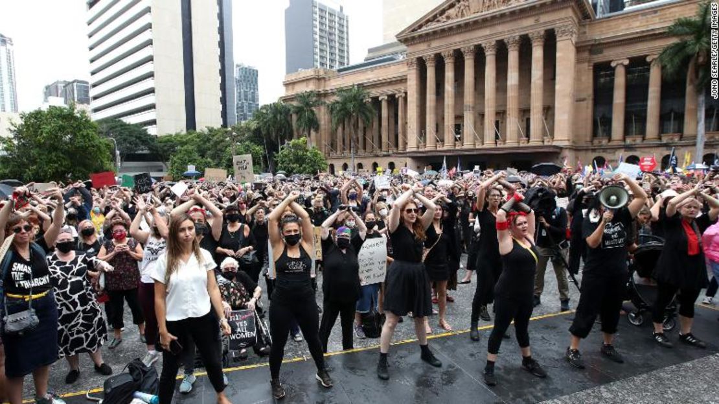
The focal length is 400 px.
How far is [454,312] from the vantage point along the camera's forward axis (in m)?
7.08

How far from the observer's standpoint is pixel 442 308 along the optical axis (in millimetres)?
6254

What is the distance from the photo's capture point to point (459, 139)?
1822 inches

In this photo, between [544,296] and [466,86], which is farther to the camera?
[466,86]

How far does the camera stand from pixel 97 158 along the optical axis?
3694 cm

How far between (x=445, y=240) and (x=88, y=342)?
5145mm

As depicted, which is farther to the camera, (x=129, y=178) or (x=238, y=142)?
(x=238, y=142)

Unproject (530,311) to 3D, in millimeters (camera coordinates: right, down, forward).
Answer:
(1930, 1233, 4551)

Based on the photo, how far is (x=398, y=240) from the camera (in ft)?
15.7

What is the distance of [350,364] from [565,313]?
12.7 feet

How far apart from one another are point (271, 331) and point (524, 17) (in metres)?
43.6

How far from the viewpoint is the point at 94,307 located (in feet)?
15.7

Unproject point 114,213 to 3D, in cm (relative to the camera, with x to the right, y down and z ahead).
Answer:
(-368, 18, 608)

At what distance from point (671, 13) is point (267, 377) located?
4746 cm

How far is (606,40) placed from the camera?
3922 centimetres

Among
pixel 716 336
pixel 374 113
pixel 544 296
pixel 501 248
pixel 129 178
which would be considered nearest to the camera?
pixel 501 248

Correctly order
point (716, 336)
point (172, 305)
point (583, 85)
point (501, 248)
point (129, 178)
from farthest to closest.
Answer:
point (583, 85) → point (129, 178) → point (716, 336) → point (501, 248) → point (172, 305)

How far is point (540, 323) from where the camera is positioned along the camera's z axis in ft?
20.5

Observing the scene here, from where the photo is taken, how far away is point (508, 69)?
41906 mm

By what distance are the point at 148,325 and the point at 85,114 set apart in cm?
4083

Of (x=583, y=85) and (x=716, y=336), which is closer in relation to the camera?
(x=716, y=336)

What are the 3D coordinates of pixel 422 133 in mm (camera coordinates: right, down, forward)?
(7883, -8571, 50438)

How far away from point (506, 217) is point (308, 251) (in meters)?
2.23
